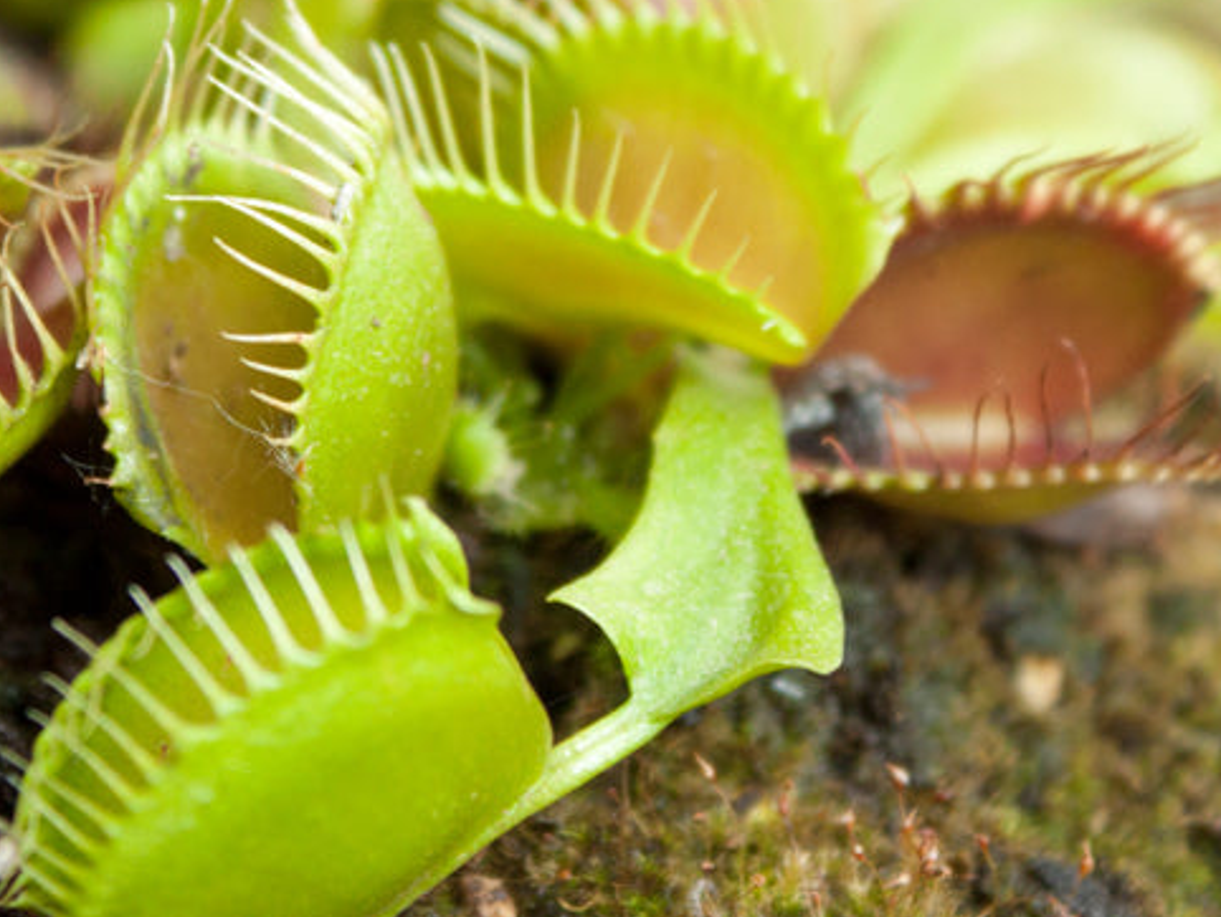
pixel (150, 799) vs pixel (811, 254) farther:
pixel (811, 254)
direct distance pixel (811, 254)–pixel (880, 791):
1 inch
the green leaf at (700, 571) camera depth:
4 inches
